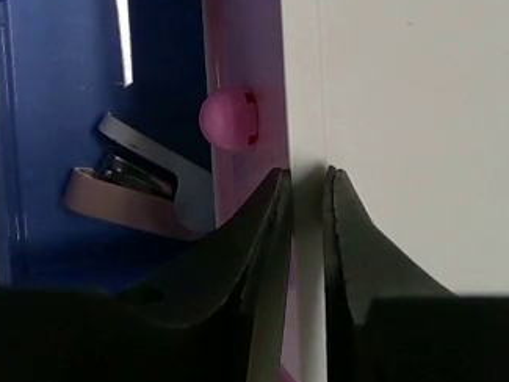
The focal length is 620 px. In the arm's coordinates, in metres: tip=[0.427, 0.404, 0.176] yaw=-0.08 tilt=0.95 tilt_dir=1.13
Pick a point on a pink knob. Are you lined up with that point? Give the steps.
Pink knob: pixel (227, 119)
Where the gripper would land if lowered straight down: (308, 182)
Error right in the image ≈ -0.011 m
Error up in the image ≈ 0.014 m
Image right, in the arm's axes = (cos(yaw), sin(yaw)) = (cos(-0.08), sin(-0.08)) = (0.997, -0.080)
Image up, in the arm's axes = (-sin(yaw), cos(yaw)) = (0.080, 0.997)
Move = error right · image right + error up · image up = -0.011 · (0.997, -0.080) + 0.014 · (0.080, 0.997) = (-0.010, 0.015) m
New position = tip + move = (0.427, 0.404) + (-0.010, 0.015) = (0.417, 0.419) m
Length of the move = √((-0.010)² + 0.015²) = 0.018 m
Lined up (within 0.02 m)? 0.018 < 0.02, so yes
